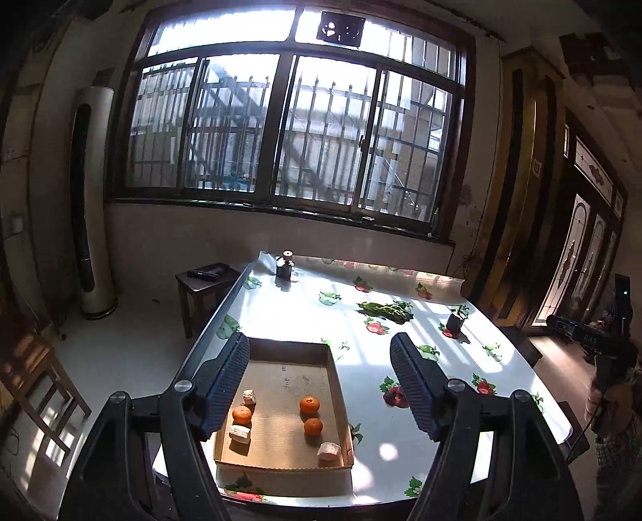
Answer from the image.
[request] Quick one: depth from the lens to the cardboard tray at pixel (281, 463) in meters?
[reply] 0.29 m
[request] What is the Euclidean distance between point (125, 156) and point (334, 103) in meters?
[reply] 1.67 m
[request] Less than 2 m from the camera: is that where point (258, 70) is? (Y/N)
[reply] Y
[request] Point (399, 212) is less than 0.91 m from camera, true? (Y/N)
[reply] N
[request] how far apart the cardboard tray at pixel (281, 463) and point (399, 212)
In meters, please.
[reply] 1.66 m
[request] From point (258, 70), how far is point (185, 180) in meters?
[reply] 0.95 m
